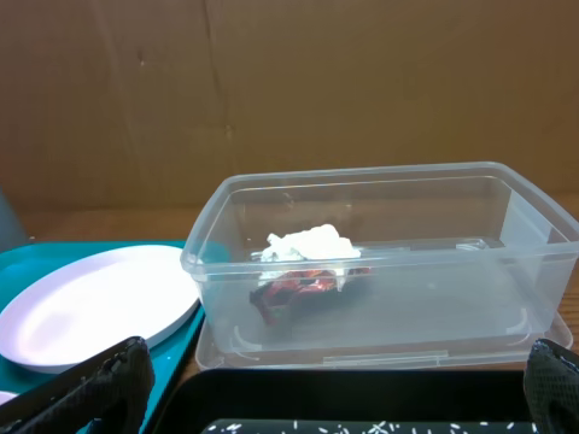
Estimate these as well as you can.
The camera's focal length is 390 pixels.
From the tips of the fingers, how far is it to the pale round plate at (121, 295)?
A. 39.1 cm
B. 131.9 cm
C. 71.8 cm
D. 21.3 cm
A
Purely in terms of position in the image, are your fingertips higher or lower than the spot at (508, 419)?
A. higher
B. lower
A
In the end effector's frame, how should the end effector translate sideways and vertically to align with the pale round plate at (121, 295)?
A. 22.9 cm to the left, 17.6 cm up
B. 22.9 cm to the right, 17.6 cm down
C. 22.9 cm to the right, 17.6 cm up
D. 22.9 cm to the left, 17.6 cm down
D
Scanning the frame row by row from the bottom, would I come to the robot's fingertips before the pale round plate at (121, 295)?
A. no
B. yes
B
